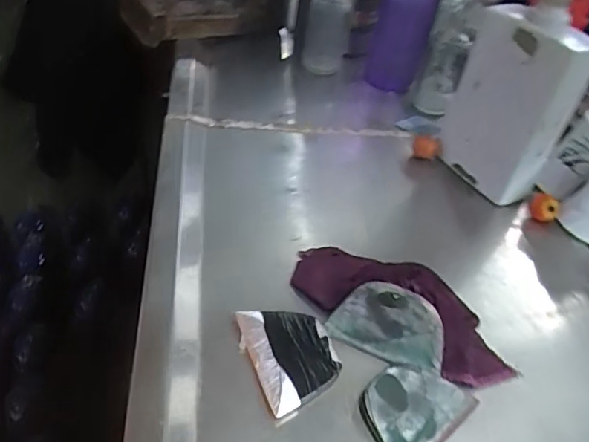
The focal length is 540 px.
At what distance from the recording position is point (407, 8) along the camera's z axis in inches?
27.89

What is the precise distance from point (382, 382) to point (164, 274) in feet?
1.620

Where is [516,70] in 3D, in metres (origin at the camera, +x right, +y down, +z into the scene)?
(0.212, -0.144, 0.519)

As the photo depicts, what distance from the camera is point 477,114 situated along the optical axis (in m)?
0.569

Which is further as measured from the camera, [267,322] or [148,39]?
[148,39]

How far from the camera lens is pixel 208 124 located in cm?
61.4

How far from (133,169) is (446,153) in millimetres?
978

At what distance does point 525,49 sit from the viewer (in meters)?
0.503

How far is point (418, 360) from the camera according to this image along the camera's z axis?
1.302 ft

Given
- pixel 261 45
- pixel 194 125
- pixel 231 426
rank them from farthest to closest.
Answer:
pixel 261 45 > pixel 194 125 > pixel 231 426

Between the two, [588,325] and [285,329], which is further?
[588,325]

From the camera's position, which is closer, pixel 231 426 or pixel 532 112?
pixel 231 426

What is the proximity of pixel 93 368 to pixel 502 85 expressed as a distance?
29.39 inches

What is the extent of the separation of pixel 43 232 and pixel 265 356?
2.743 ft

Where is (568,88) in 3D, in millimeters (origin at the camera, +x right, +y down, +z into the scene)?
(248, -120, 492)

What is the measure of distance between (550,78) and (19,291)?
876 mm

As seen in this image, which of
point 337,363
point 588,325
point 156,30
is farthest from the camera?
point 156,30

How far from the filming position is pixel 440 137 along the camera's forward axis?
25.13 inches

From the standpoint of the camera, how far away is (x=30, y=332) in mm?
866

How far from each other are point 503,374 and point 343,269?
14.7 centimetres

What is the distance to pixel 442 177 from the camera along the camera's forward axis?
1.971 feet

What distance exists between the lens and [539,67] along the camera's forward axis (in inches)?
19.48

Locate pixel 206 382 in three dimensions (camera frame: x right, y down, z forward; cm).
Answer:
(-6.0, 11.0, 36.6)
